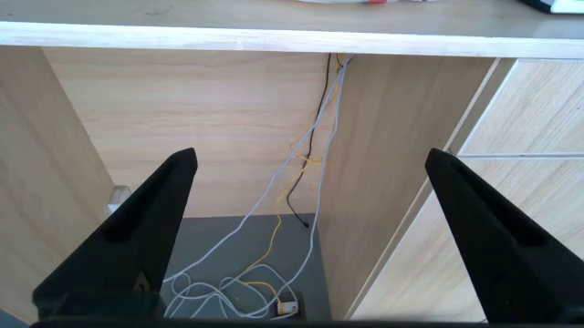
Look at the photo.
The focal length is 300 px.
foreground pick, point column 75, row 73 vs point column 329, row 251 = point column 75, row 73
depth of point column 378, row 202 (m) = 0.607
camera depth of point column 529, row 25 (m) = 0.278
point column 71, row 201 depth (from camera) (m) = 0.804
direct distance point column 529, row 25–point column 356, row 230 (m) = 0.539
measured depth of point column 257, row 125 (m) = 0.908
